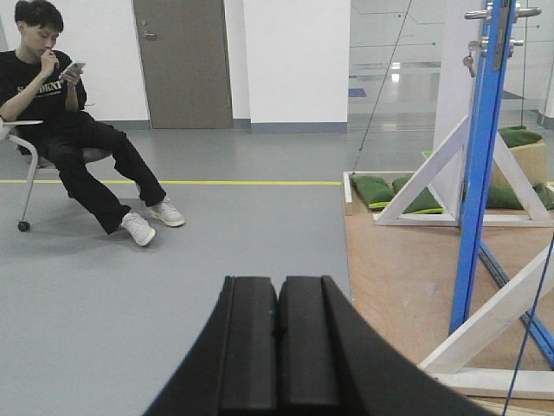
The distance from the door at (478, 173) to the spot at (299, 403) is one hundred centimetres.
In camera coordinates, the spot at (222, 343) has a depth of nine centimetres.
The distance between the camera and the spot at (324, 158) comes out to three hundred forty-nine centimetres.
